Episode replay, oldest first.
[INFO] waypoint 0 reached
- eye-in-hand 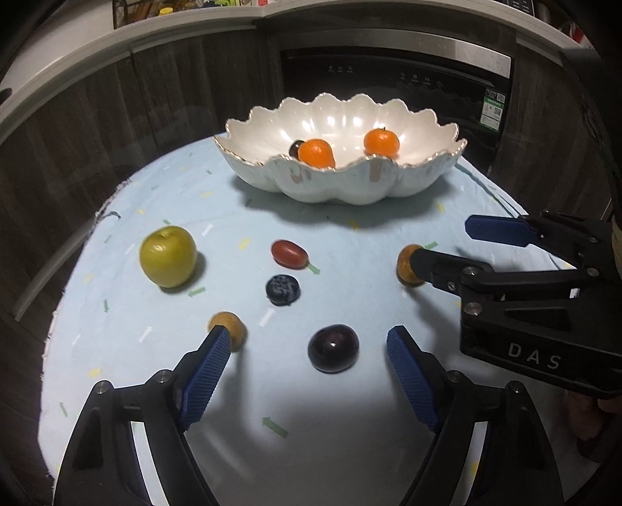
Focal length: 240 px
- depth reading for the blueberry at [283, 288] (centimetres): 15.0
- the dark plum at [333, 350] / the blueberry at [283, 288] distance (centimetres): 5.4
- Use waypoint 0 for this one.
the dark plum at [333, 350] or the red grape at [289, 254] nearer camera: dark plum
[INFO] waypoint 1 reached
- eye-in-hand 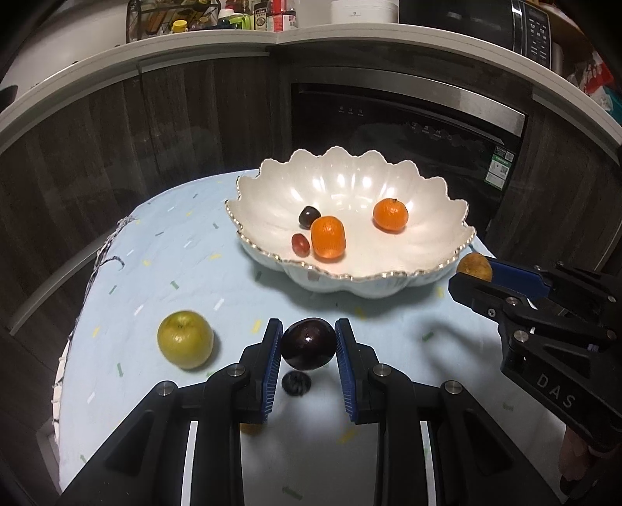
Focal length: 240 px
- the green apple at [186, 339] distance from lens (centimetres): 15.4
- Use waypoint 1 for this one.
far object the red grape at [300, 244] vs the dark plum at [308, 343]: red grape
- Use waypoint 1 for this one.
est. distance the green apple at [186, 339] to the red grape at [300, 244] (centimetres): 15.3
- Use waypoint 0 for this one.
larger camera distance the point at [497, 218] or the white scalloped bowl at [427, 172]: white scalloped bowl at [427, 172]
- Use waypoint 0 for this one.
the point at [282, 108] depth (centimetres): 31.4
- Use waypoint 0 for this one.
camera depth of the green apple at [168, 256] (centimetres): 14.8
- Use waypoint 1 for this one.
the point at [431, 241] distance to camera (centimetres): 26.3
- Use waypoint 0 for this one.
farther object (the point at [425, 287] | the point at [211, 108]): point at [211, 108]
